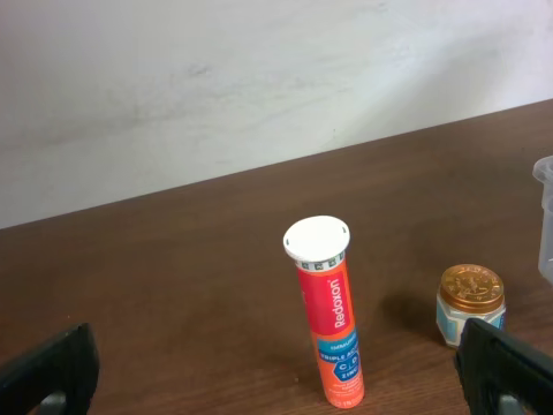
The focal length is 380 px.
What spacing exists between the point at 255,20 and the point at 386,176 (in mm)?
284

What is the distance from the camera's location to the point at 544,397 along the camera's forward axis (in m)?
0.065

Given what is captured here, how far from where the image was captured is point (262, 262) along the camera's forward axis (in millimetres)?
405

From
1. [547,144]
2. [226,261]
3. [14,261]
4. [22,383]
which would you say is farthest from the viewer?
[14,261]

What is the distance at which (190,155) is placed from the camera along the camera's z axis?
0.605 m

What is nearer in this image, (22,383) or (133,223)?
(22,383)

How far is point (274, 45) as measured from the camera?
538mm

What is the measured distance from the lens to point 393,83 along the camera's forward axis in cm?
58.1

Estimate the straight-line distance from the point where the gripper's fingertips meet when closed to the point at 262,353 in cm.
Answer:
22.4

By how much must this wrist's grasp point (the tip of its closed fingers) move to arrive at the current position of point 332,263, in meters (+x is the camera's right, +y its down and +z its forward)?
(0.026, -0.008, 0.079)

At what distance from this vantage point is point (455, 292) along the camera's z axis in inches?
9.65

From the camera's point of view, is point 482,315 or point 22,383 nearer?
point 22,383

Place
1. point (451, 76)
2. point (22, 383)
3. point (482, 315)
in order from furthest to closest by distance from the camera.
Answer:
point (451, 76)
point (482, 315)
point (22, 383)

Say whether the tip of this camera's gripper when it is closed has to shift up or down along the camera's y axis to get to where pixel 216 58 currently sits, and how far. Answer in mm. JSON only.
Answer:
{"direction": "up", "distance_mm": 248}

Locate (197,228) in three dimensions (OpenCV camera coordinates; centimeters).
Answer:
(-10.4, 2.8, 49.6)

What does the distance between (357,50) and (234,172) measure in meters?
0.269

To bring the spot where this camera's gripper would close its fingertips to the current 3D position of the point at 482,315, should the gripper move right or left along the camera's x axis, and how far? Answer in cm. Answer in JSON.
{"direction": "right", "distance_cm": 13.0}

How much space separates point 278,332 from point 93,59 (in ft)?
1.496

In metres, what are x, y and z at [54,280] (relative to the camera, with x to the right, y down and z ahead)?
(-0.274, 0.090, 0.463)

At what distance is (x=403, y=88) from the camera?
58.6 centimetres

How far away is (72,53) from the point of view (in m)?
0.520

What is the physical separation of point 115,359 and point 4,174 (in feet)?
1.412

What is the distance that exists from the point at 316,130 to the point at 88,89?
1.136ft

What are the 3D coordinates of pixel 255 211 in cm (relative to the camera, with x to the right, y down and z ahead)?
(-2.8, 0.5, 50.4)

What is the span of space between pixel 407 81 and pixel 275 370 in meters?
0.484

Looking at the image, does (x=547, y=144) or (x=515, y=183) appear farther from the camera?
(x=547, y=144)

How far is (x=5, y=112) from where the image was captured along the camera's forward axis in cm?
54.8
